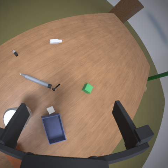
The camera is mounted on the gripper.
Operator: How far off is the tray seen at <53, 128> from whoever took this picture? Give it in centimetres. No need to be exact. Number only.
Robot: 27
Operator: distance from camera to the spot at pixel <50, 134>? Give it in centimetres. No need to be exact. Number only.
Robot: 26
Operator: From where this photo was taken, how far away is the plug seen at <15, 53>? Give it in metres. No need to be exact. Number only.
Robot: 0.24
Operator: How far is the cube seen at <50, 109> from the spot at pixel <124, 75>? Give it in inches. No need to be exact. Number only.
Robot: 18
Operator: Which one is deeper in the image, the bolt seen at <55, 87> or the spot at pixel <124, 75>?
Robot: spot at pixel <124, 75>
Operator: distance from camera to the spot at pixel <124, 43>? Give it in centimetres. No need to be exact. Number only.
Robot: 61
